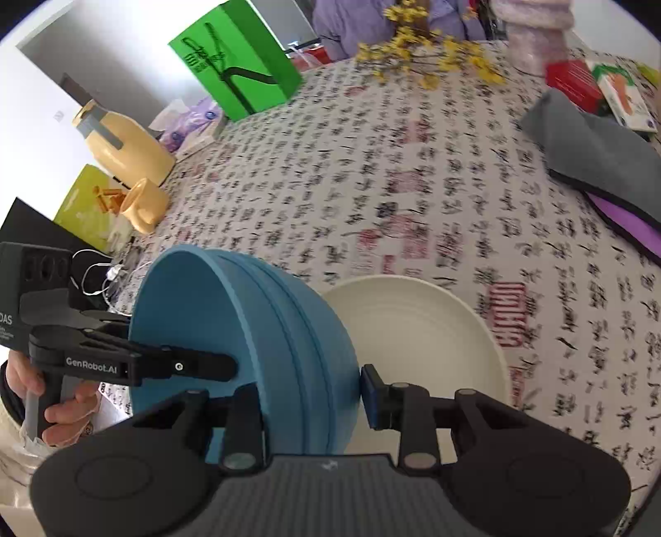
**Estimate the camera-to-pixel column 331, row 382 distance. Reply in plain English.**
The camera is 0.101 metres from pixel column 331, row 382.

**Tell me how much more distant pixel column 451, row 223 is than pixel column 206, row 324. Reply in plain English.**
Around 0.095 metres, I think.

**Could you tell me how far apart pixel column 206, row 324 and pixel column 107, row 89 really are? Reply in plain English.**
4.569 metres

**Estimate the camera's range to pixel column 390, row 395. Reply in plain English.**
0.100 metres, roughly.

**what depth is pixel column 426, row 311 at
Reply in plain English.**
Close to 0.232 metres.

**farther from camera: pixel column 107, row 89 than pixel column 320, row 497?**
yes

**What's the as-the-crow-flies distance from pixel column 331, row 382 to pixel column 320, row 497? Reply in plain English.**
It's about 0.058 metres.

